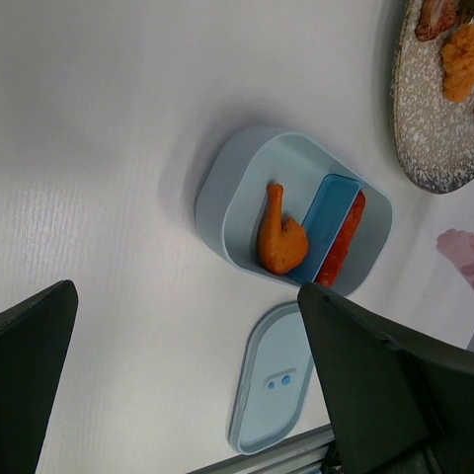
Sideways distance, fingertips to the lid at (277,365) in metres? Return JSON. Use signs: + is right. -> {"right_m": 0.087}
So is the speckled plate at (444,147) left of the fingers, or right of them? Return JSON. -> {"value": "right"}
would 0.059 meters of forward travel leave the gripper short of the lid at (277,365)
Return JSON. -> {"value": true}
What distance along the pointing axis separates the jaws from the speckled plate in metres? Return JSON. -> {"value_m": 0.257}
